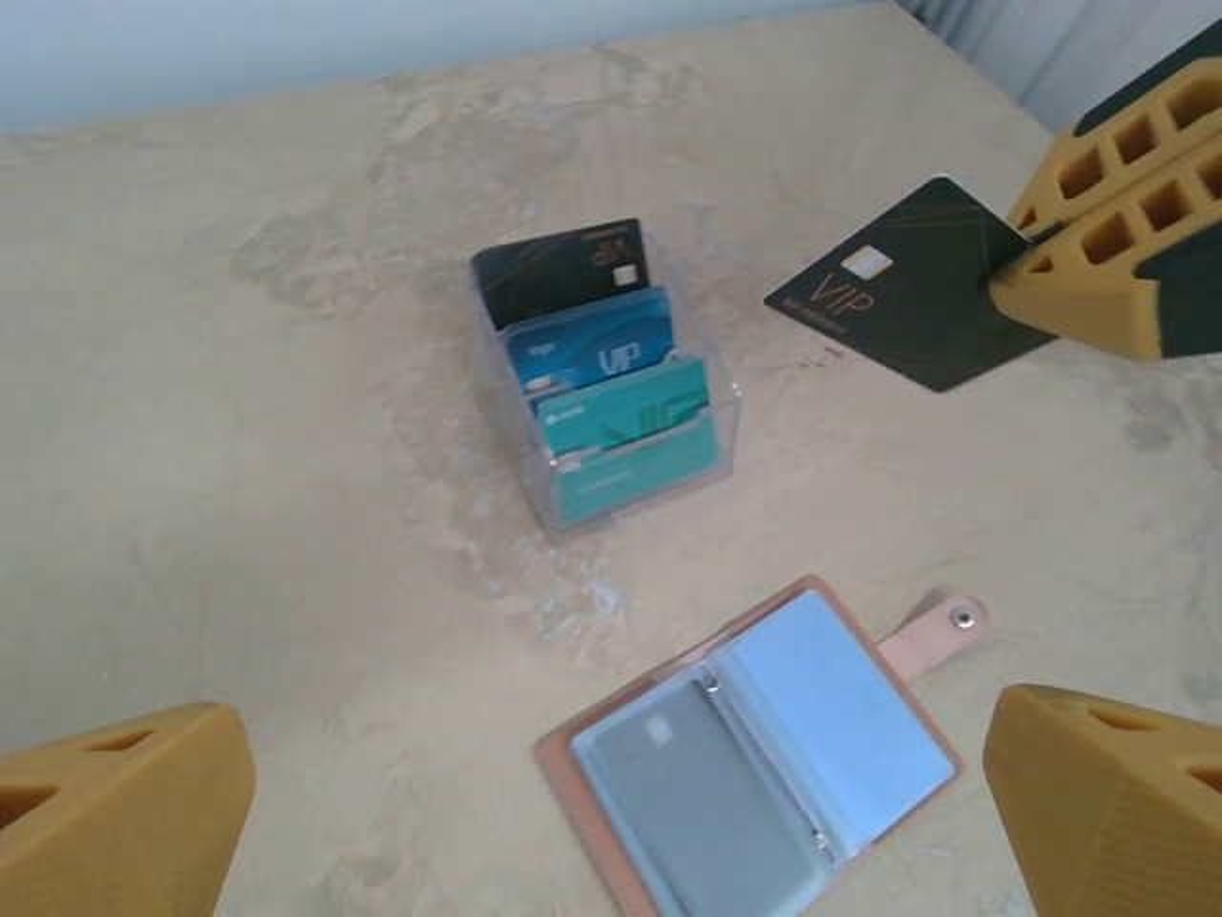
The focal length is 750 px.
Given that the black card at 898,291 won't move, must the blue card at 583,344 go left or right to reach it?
Right.

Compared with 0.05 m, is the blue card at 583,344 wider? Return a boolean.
False

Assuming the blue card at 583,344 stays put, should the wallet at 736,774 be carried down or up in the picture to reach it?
Up.

